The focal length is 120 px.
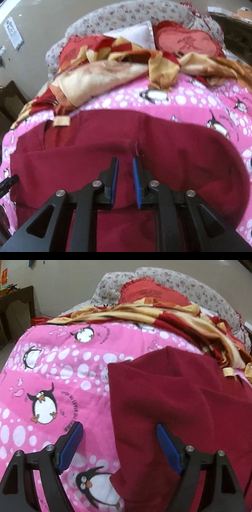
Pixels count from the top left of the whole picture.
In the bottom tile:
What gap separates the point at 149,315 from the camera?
0.217 m

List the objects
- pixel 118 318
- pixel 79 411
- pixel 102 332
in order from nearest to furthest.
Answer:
1. pixel 79 411
2. pixel 102 332
3. pixel 118 318

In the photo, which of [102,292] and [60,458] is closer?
[60,458]

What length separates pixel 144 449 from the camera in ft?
0.338

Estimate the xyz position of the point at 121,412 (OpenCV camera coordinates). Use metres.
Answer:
(-0.004, 0.027, 0.119)

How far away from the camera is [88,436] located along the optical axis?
116 mm

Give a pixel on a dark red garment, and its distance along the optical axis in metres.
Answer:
[182, 407], 0.126 metres

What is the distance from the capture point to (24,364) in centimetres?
16.7

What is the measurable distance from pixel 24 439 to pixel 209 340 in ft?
1.211

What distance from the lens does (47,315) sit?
1.001m

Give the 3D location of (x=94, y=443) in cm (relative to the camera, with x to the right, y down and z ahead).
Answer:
(-3.3, 6.1, 11.3)

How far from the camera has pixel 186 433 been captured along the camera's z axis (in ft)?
0.379

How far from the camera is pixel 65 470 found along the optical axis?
3.48 inches

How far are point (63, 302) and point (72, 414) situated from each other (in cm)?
134.2

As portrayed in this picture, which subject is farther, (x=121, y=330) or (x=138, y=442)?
(x=121, y=330)

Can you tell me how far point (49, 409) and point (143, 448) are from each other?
0.113m

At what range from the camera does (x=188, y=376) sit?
0.146m

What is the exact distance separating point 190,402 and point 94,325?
0.664 feet

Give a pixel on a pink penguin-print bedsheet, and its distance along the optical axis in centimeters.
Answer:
(52, 368), 14.9 centimeters
